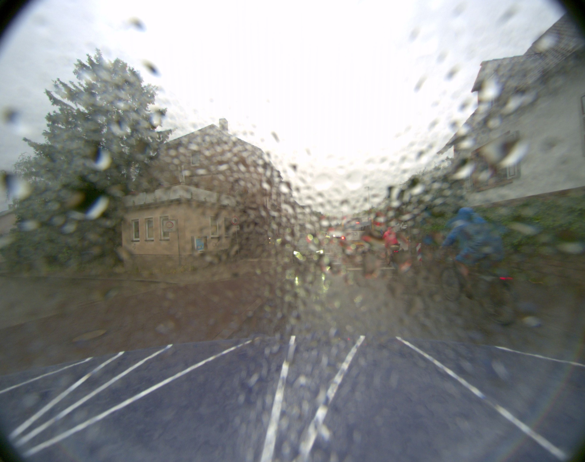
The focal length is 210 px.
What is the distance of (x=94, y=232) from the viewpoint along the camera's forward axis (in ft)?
46.3

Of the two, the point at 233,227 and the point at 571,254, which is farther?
the point at 233,227

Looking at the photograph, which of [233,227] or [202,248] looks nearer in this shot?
[202,248]

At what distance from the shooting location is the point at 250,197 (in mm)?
16566

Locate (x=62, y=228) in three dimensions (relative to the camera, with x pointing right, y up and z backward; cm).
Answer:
(-1511, 30, -1344)

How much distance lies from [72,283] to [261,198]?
12485 millimetres

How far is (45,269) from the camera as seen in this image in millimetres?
19778

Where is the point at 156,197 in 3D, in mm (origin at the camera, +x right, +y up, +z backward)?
(-8168, 2133, -12265)

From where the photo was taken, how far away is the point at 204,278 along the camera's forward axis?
9.95 metres

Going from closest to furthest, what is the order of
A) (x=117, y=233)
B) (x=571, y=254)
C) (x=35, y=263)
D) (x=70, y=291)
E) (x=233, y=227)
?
(x=571, y=254), (x=70, y=291), (x=233, y=227), (x=117, y=233), (x=35, y=263)

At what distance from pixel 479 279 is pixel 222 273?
32.8ft

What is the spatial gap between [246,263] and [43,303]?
27.2 ft

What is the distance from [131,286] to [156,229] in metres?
3.67

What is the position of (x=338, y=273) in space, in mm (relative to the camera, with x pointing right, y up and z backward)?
(2243, -1990, -10203)

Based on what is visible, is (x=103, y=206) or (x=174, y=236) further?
(x=103, y=206)

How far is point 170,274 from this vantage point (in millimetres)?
11467

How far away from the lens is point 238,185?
16962 mm

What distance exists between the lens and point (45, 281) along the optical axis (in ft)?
44.9

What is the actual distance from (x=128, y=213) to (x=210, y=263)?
21.2 ft

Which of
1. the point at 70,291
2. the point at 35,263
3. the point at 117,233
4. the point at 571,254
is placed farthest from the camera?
the point at 35,263

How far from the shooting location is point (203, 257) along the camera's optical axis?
12.5 metres

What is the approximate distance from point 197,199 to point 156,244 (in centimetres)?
362

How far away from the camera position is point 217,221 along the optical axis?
45.7 feet
